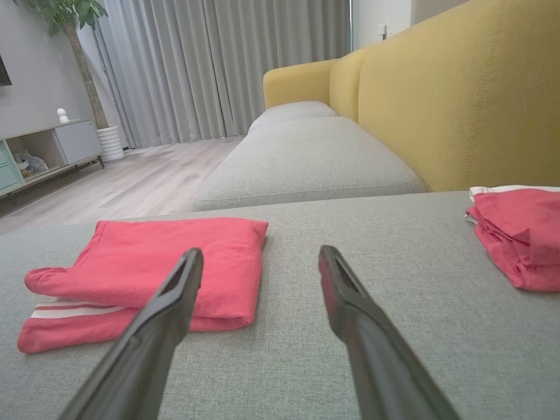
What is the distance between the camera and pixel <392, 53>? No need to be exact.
38 in
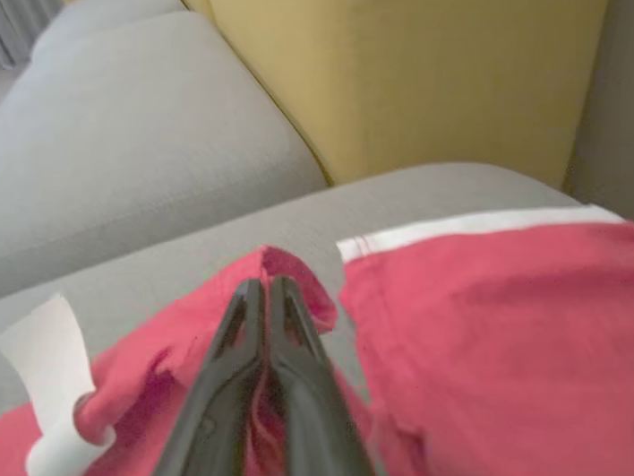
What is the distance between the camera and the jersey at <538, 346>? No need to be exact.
8 in
